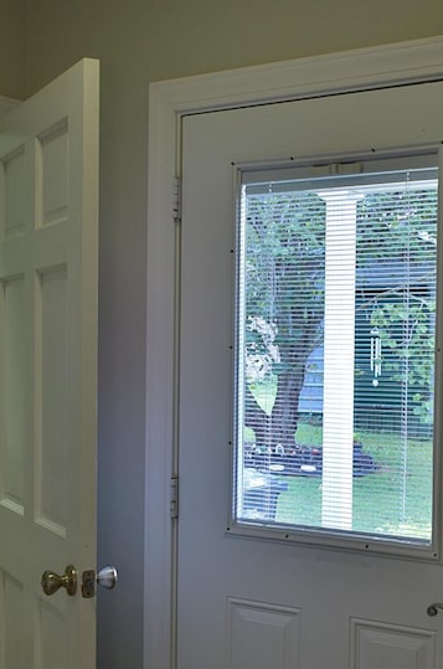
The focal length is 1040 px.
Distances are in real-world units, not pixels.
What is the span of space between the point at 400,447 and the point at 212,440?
20.3 inches

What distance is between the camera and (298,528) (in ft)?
7.96

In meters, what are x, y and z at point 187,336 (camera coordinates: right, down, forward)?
(-0.08, 0.01, 2.63)

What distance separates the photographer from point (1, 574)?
273 cm

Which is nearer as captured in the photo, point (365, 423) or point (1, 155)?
point (365, 423)

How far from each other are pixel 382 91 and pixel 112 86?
809 mm

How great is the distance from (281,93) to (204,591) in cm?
124

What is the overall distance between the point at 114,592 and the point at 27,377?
671 mm

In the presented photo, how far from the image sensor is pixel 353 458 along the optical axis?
7.67 feet

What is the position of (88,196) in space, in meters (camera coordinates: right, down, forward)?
(-0.28, -0.28, 2.19)

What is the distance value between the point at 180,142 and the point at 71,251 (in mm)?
578

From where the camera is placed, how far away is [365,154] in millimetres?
2357

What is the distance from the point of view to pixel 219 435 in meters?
2.56

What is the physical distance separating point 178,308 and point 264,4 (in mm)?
762

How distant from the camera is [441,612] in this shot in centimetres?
223

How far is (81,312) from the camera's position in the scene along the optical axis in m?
2.19

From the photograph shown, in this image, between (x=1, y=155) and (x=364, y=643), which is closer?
(x=364, y=643)

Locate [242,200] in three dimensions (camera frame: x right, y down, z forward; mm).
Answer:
(52, -324, 2549)

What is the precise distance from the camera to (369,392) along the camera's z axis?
2328 mm

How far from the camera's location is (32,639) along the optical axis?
8.04ft
